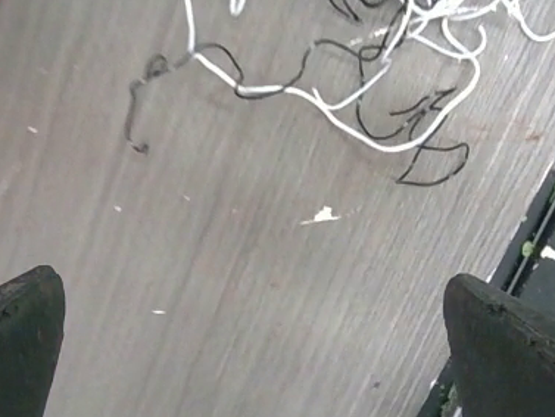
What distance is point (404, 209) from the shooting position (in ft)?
1.185

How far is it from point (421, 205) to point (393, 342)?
0.083 metres

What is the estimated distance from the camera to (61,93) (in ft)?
1.266

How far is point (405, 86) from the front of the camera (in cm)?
34.9

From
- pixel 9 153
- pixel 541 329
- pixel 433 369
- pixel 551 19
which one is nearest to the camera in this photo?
pixel 541 329

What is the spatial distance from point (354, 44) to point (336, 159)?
0.064 meters

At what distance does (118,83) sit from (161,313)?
0.472ft

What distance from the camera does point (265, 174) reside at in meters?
0.372

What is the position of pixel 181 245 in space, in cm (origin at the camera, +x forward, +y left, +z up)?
(38.9, 5.9, -2.2)

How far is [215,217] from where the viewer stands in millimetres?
382

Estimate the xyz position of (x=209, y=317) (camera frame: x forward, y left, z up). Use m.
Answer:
(0.394, 0.042, -0.067)

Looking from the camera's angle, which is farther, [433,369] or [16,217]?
[16,217]

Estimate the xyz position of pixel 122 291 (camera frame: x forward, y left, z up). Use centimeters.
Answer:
(40.1, 9.8, -5.2)

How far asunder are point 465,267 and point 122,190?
0.682ft

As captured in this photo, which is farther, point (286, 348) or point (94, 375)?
point (94, 375)

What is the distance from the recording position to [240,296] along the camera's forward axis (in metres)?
0.388

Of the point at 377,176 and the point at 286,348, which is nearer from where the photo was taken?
the point at 377,176

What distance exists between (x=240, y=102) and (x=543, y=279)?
196 millimetres

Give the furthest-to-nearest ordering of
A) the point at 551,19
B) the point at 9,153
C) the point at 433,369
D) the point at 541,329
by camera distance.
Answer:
1. the point at 9,153
2. the point at 433,369
3. the point at 551,19
4. the point at 541,329

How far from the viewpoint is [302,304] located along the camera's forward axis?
0.382 m

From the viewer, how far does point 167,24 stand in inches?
14.43

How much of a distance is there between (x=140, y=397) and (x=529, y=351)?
351mm

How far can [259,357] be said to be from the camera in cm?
39.3
